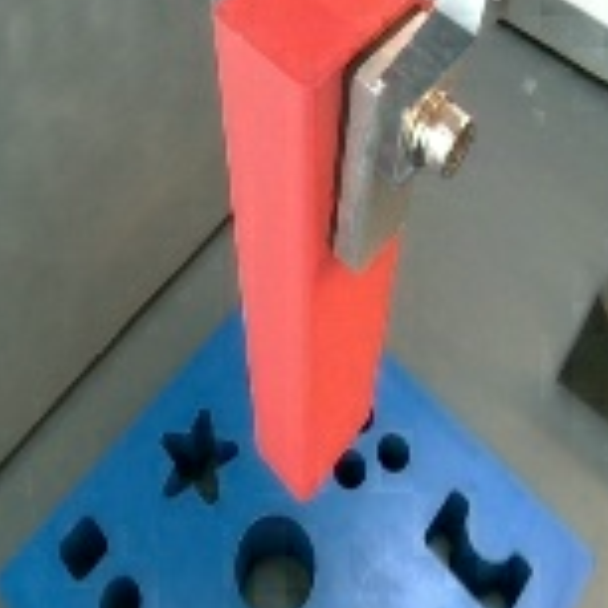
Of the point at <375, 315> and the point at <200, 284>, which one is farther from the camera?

The point at <200, 284>.

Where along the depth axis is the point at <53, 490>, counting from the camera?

About 402 millimetres.

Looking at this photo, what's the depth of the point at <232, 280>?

About 479 millimetres.

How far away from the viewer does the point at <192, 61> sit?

About 474 millimetres.

